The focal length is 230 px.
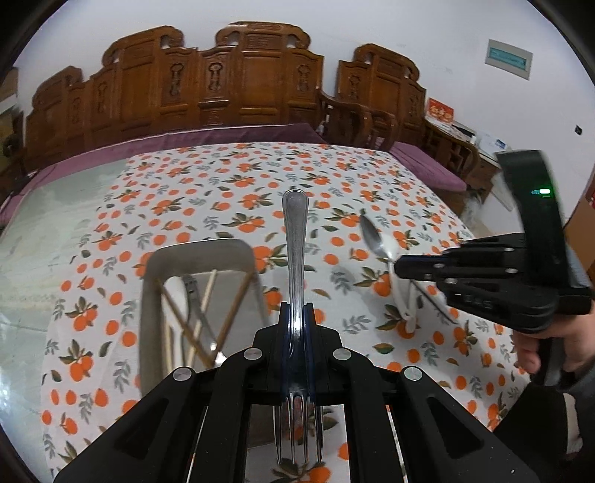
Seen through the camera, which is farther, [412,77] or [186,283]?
[412,77]

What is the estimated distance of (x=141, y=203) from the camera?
35.6 cm

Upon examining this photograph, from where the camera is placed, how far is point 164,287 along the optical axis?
22.9cm

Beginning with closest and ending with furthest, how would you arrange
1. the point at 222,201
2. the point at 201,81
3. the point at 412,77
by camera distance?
the point at 222,201
the point at 201,81
the point at 412,77

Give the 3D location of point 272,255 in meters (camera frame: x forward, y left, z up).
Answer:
(0.313, 0.035, -0.003)

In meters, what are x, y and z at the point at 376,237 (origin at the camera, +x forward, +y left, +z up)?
(0.209, -0.075, 0.015)

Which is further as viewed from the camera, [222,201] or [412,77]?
[412,77]

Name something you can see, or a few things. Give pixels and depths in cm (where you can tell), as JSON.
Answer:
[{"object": "grey bin", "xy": [201, 249], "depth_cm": 24.5}, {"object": "metal fork", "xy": [296, 260]}]

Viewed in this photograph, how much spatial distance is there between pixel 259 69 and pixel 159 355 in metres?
1.32

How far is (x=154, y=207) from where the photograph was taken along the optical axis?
352mm

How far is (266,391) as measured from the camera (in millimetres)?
65

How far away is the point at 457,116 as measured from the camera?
128.6 cm

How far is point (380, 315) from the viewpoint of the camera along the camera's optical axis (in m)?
0.27

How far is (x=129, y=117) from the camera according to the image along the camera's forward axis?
2.742ft

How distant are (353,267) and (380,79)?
1424mm

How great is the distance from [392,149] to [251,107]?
0.79 m

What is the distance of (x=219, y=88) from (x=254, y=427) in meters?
1.33

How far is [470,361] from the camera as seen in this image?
0.737 feet
